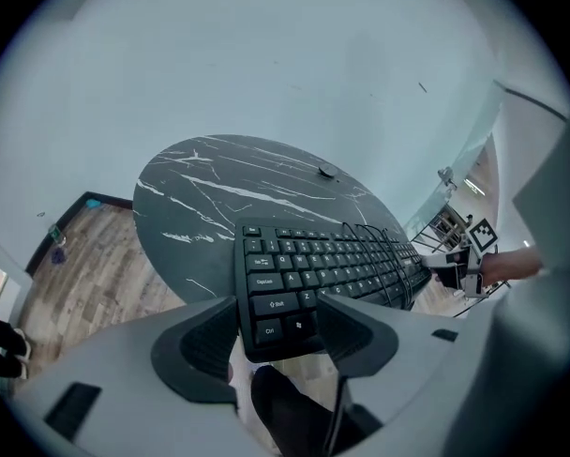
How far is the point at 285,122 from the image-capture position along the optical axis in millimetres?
602

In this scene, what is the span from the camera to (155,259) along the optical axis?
0.114 m

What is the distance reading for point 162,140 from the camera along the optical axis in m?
0.544

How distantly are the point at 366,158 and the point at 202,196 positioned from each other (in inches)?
35.68

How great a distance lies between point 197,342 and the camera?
0.045 meters

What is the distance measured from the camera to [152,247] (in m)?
0.121

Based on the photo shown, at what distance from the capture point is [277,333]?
0.083 meters

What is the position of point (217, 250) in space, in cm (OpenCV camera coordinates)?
(-7.9, 2.5, 15.3)

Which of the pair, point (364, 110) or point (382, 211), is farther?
point (364, 110)

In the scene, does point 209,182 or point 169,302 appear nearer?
point 169,302

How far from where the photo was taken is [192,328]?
45 millimetres

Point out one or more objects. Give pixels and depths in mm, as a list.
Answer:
- black keyboard (327, 265): 128 mm
- round black marble-look table (197, 198): 199 mm

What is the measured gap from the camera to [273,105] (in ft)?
1.775

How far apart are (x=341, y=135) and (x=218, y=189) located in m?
0.738

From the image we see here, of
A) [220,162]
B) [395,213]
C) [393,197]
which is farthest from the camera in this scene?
[395,213]

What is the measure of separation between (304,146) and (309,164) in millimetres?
241

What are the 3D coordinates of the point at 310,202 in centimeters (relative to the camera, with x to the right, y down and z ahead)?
(5.8, -5.9, 31.3)

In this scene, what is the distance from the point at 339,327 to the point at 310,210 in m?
0.241
